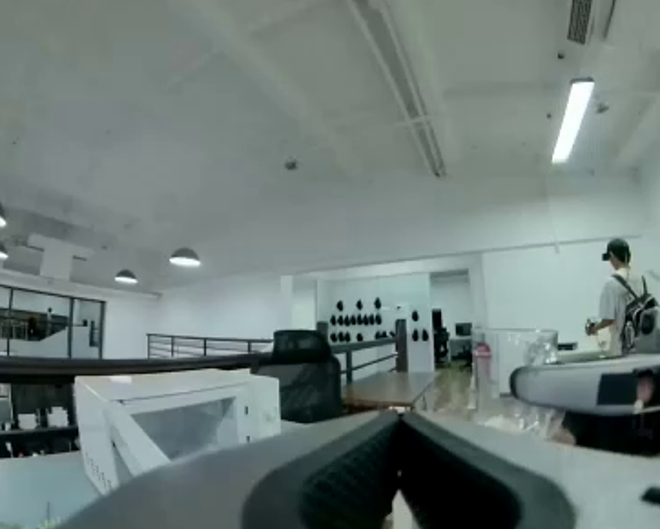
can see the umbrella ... no
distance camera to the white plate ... white plate not visible
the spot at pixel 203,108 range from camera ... 2.92 m
